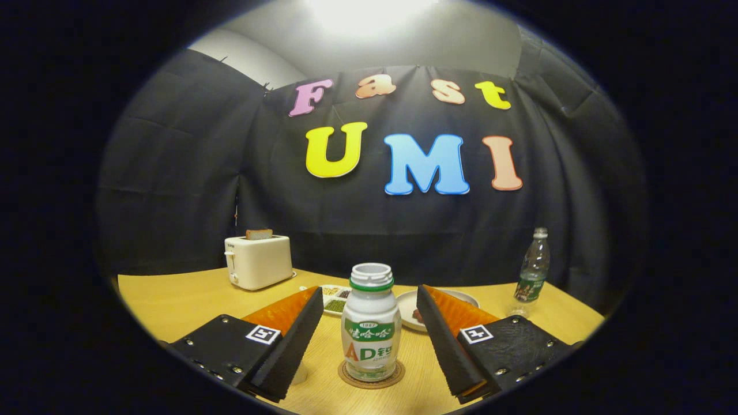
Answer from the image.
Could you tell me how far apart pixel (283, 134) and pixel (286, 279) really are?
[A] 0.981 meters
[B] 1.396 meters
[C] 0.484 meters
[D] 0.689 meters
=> A
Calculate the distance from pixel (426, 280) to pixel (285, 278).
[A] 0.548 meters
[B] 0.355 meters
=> A
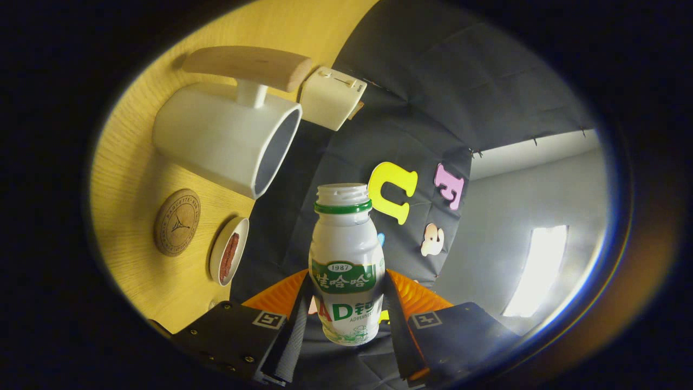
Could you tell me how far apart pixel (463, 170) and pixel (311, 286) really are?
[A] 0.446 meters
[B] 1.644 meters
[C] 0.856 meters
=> B
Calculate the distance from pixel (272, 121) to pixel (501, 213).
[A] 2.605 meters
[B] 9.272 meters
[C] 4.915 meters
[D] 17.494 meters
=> A
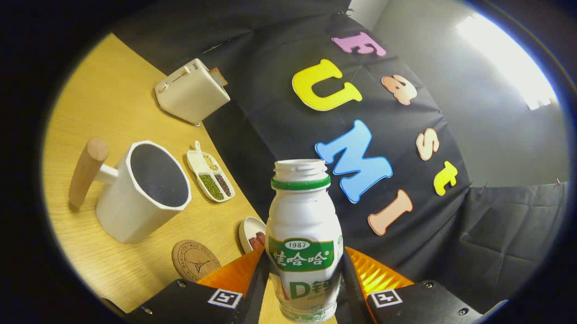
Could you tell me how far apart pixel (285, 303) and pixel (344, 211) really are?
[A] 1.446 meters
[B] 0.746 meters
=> B
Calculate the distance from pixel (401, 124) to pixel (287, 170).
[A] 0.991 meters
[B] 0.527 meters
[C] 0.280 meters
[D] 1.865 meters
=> A
